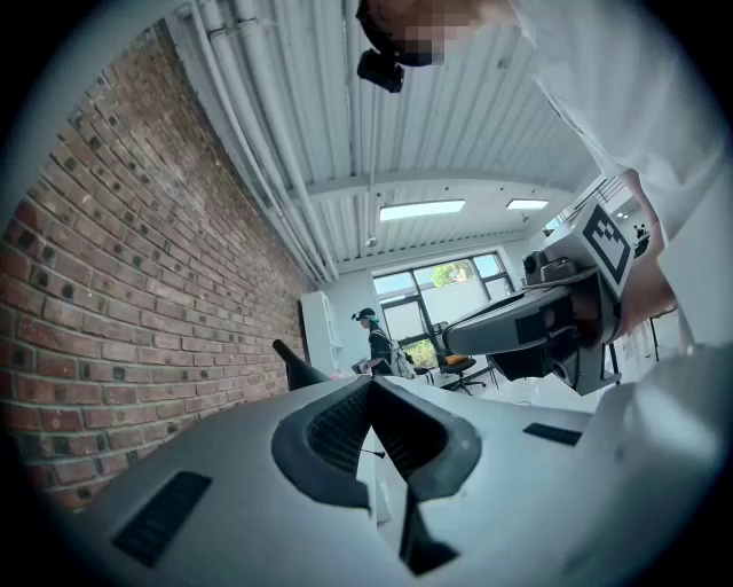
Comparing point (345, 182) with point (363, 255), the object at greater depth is point (363, 255).
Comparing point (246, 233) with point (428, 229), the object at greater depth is point (428, 229).
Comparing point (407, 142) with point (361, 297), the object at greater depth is point (361, 297).
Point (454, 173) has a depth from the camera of 2.0 m.
